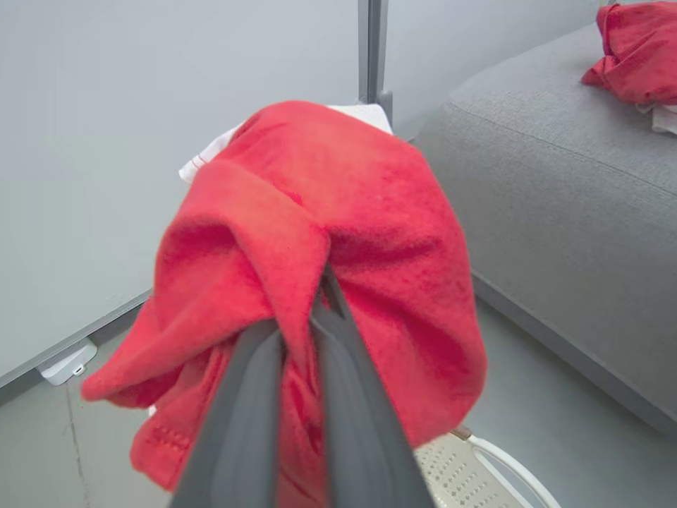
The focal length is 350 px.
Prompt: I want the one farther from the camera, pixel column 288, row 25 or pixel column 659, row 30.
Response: pixel column 288, row 25

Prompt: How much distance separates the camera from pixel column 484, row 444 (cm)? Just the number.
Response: 35.1

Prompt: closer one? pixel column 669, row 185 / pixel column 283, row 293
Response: pixel column 283, row 293

